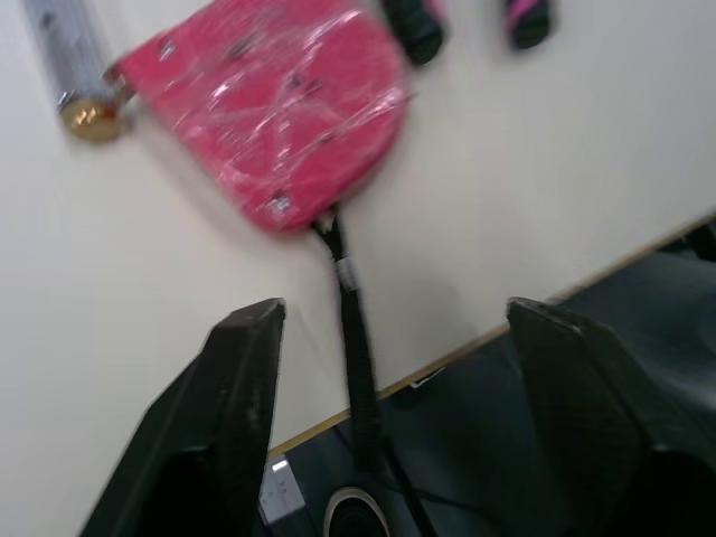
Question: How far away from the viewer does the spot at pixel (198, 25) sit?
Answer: 11.3 centimeters

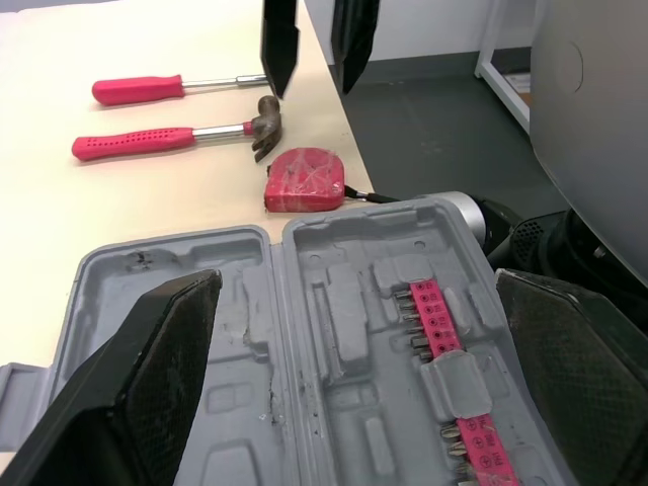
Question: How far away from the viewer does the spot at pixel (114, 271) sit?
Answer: 25.0 centimeters

